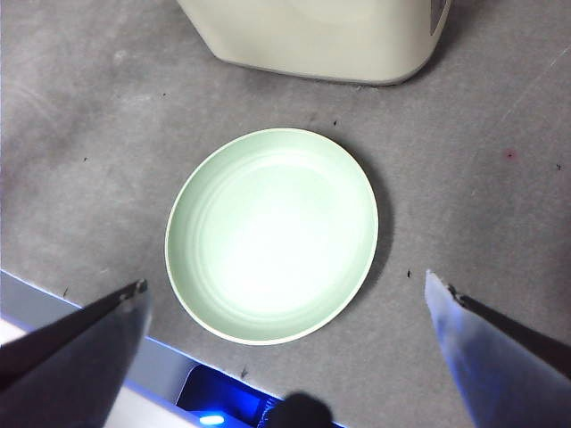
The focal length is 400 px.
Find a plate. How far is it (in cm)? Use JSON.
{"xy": [270, 241], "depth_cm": 37.3}
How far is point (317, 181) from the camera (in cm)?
37.9
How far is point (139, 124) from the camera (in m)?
0.471
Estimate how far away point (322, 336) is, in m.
0.336
